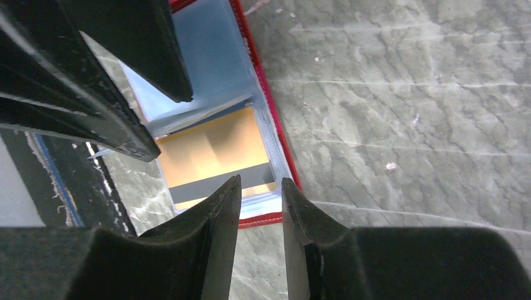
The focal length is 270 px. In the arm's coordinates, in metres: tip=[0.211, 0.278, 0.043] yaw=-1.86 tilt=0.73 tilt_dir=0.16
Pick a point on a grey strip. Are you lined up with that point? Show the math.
Grey strip: pixel (257, 174)
Spot straight below the gripper: (277, 168)
Error right in the picture ≈ -0.014 m
Error up in the picture ≈ -0.005 m
Picture right, in the arm's axes = (cos(yaw), sin(yaw)) = (cos(-1.86), sin(-1.86)) = (-0.285, -0.958)
Picture up, in the arm's axes = (-sin(yaw), cos(yaw)) = (0.958, -0.285)
Move = error right · picture right + error up · picture up = -0.014 · (-0.285, -0.958) + (-0.005) · (0.958, -0.285) = (-0.001, 0.015) m
New position = tip + move = (0.211, 0.278) + (-0.001, 0.015) = (0.210, 0.293) m
Distance to move = √((-0.001)² + 0.015²) = 0.015 m
Lined up (within 0.02 m)? 0.015 < 0.02, so yes
